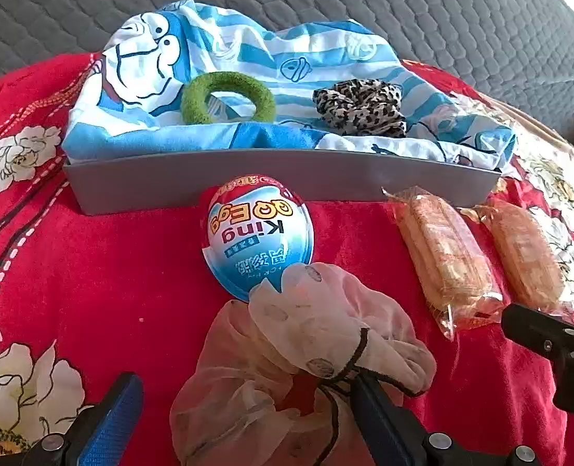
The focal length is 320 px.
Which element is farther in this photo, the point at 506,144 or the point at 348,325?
the point at 506,144

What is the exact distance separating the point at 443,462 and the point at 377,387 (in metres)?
0.035

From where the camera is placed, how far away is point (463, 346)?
14.1 centimetres

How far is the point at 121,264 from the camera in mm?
149

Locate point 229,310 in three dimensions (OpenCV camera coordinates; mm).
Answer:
(-20, 27, 109)

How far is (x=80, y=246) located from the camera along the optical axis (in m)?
0.152

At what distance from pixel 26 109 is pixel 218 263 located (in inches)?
11.18

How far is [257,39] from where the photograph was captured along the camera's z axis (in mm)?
301

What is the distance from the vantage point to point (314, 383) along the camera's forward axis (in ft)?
0.314

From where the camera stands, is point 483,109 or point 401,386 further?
point 483,109

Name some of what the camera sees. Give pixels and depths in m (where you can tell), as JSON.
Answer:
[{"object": "blue-and-red King egg", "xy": [258, 241], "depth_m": 0.129}, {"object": "green hair ring", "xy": [227, 97]}, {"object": "leopard scrunchie", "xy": [359, 102]}, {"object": "sheer pink scrunchie", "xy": [296, 392], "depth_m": 0.094}, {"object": "grey tray", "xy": [350, 177], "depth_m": 0.192}]

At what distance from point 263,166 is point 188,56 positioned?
0.679ft

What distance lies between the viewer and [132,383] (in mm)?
90

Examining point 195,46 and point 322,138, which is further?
point 195,46

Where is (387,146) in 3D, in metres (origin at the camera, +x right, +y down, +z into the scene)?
(0.063, -0.055, 0.190)

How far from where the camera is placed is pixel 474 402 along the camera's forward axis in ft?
0.394

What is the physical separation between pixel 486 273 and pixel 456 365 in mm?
49

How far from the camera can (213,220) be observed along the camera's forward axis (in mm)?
141
